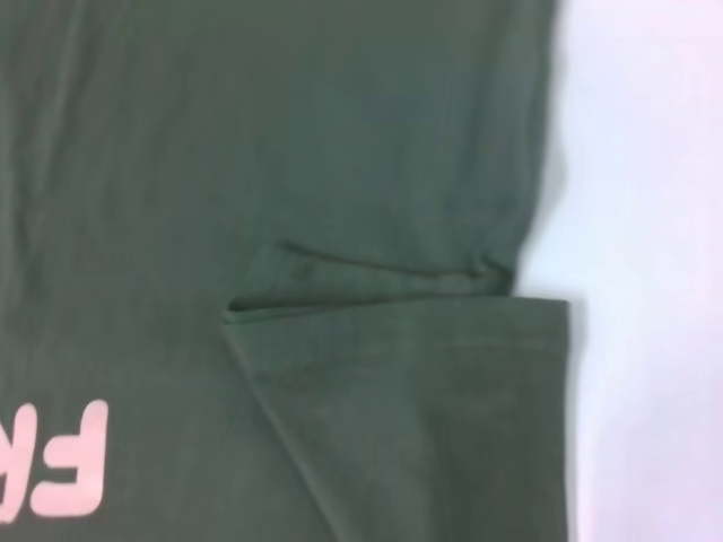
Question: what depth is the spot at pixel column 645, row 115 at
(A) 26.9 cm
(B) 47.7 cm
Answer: A

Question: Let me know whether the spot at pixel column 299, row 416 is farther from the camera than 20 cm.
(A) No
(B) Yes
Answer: B

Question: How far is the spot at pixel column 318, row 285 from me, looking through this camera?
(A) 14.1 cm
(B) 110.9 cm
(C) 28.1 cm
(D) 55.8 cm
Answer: C

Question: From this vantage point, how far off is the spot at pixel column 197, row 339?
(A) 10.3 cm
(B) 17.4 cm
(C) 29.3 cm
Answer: C

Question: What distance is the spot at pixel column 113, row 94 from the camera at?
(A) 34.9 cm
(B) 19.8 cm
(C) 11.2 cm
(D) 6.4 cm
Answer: A

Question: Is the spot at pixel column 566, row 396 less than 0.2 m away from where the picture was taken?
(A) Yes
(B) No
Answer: B

